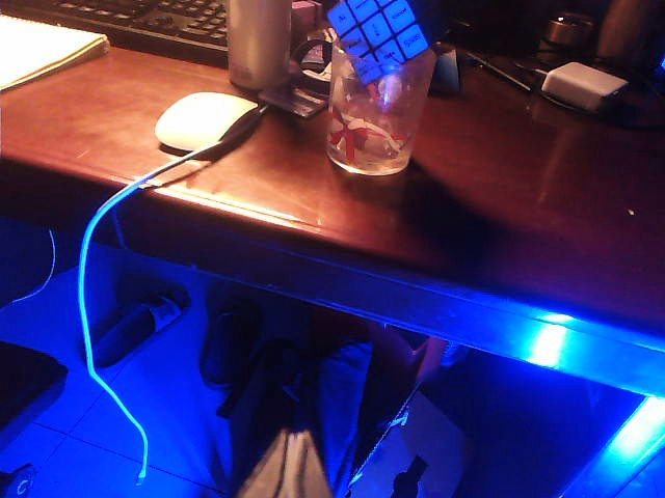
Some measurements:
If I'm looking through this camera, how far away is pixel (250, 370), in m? about 1.179 m
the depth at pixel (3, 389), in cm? about 45.8 cm
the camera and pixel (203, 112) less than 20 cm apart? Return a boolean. false
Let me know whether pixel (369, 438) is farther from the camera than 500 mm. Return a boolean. true
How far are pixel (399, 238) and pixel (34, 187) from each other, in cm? about 28.0 cm
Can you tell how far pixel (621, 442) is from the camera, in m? about 0.391 m
